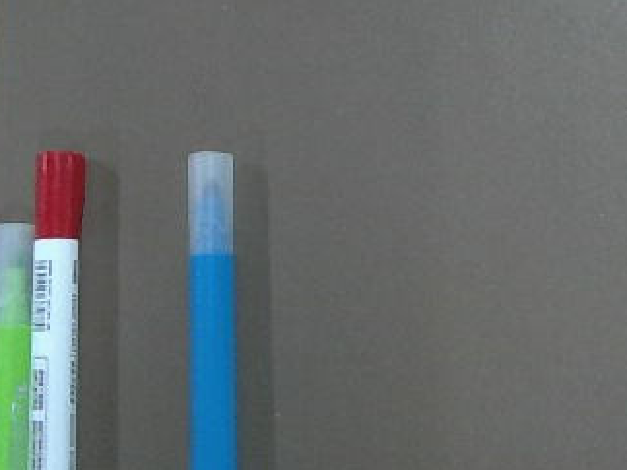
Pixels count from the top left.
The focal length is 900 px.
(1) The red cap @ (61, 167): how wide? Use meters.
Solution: 0.016
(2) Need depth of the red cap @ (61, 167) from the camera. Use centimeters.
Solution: 31.7
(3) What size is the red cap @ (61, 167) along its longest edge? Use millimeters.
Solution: 30
